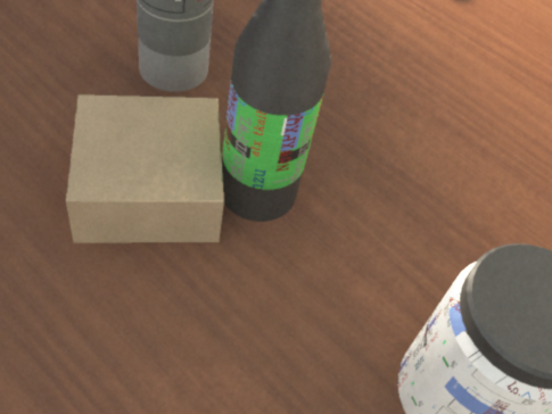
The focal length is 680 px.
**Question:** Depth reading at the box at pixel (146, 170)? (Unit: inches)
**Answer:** 18.0 inches

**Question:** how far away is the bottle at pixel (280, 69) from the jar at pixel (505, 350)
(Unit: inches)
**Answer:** 7.6 inches

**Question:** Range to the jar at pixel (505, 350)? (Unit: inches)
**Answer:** 13.1 inches

